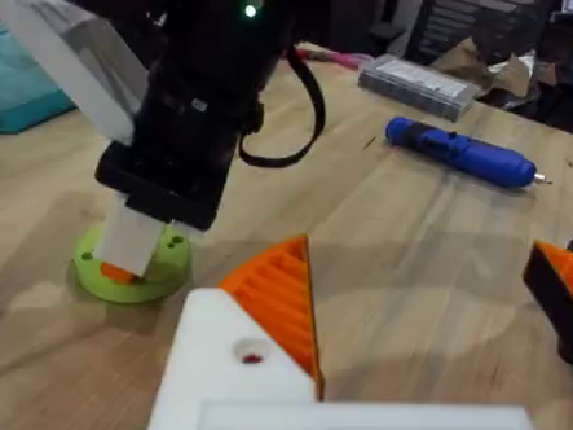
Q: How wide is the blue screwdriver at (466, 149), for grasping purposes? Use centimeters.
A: ~4.5 cm
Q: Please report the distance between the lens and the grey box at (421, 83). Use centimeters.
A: ~80.1 cm
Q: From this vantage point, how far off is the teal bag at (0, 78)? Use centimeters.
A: ~49.1 cm
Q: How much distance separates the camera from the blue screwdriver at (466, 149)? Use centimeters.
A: ~61.7 cm
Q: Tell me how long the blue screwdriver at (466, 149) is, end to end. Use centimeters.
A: ~23.1 cm
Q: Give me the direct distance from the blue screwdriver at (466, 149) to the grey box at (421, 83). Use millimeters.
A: ~235 mm
